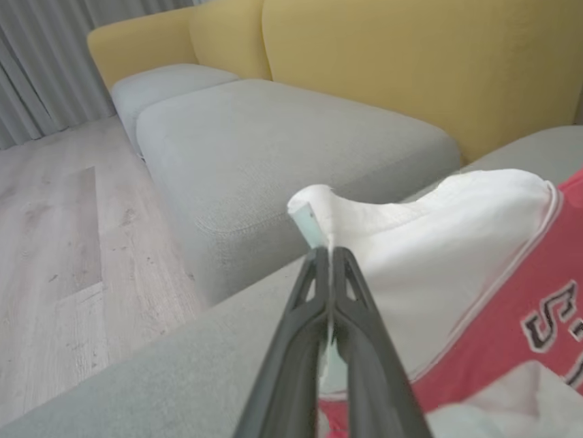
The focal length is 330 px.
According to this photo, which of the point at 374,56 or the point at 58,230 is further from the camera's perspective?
the point at 58,230

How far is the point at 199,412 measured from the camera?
237 mm

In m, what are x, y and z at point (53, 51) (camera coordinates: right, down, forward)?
(-1.835, -1.294, 2.748)

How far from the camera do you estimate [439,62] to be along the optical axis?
678 millimetres

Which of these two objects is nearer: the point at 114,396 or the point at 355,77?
the point at 114,396

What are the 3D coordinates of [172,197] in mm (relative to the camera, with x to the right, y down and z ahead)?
(-233, -42, 691)

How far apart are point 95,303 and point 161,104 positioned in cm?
73.0

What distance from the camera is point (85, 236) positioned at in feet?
4.292

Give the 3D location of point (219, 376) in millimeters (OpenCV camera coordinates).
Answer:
(-55, 122, 259)

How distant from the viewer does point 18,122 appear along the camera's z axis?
281.3cm

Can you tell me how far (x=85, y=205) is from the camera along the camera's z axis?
1.547 metres

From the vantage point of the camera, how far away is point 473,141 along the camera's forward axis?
2.206 feet

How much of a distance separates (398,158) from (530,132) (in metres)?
0.308

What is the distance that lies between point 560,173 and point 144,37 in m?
2.615

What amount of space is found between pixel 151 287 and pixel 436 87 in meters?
0.896

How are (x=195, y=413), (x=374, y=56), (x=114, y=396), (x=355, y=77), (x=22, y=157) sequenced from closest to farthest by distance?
(x=195, y=413)
(x=114, y=396)
(x=374, y=56)
(x=355, y=77)
(x=22, y=157)

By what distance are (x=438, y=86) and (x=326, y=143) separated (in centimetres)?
29.2

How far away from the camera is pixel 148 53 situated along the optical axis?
237.9 cm

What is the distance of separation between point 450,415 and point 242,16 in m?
1.665

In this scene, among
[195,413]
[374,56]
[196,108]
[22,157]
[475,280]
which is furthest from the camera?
[22,157]

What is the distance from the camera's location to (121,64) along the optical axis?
7.907 ft

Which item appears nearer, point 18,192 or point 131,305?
point 131,305

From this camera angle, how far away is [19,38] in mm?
2628
